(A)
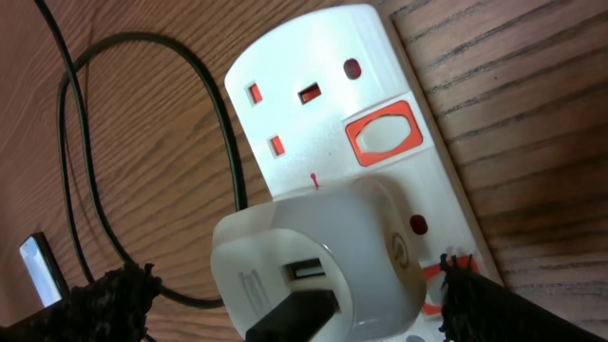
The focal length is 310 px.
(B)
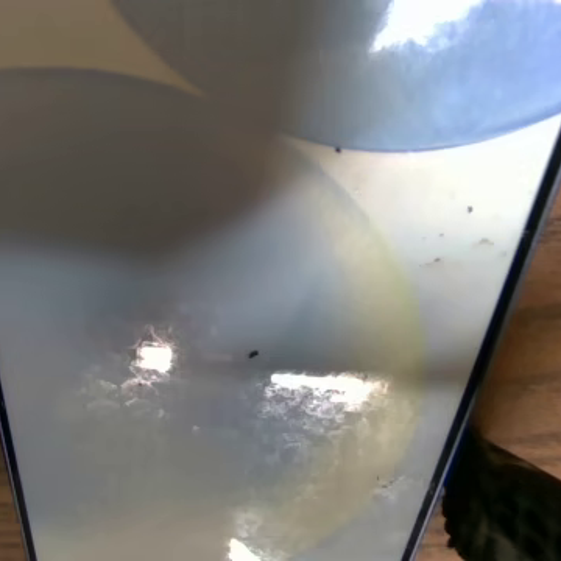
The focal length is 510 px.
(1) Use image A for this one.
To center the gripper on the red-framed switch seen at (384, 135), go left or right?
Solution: Relative to my fingers, the red-framed switch seen at (384, 135) is on my right.
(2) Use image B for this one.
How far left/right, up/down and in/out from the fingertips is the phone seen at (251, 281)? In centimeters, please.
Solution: My fingers reach the phone seen at (251, 281) once I move 0.5 centimetres right, 4.3 centimetres up and 1.1 centimetres back.
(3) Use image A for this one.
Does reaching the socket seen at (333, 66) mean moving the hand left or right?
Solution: For alignment with the socket seen at (333, 66), the direction of travel is right.
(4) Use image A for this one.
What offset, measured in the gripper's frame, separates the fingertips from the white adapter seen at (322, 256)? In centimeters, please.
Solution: Relative to the jaws and in their own frame, the white adapter seen at (322, 256) is 0.6 centimetres right, 1.8 centimetres up and 0.9 centimetres back.
